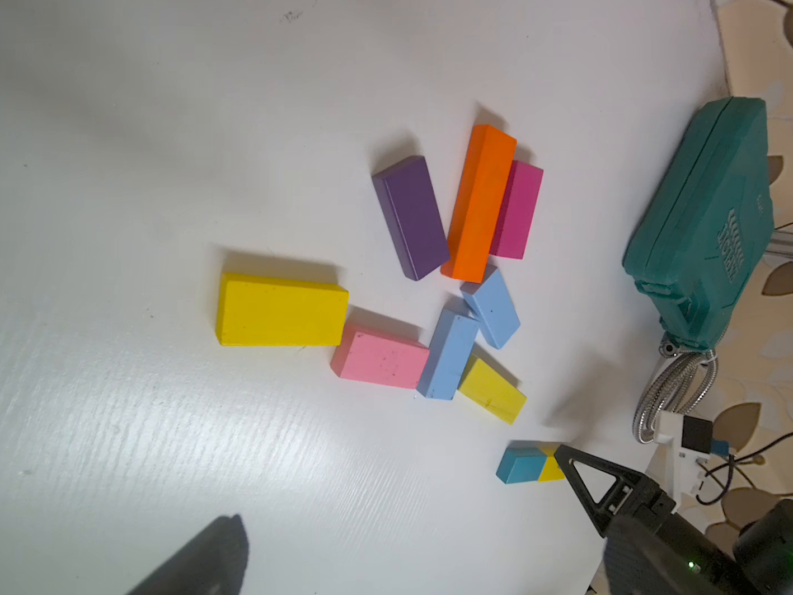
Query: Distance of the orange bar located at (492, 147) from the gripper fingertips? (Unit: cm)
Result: ~20.6 centimeters
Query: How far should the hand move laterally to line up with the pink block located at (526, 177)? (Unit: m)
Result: 0.067 meters to the right
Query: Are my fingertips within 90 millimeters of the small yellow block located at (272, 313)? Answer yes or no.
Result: No
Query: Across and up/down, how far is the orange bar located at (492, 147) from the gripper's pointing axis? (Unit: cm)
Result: 4.0 centimeters to the right and 7.5 centimeters up
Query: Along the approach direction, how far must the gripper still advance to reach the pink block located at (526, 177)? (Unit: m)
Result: ~0.205 meters
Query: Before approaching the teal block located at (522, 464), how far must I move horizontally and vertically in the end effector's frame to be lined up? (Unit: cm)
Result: 9.6 centimeters to the right and 19.7 centimeters down
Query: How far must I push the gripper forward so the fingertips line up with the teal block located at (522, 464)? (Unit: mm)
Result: ~212 millimeters
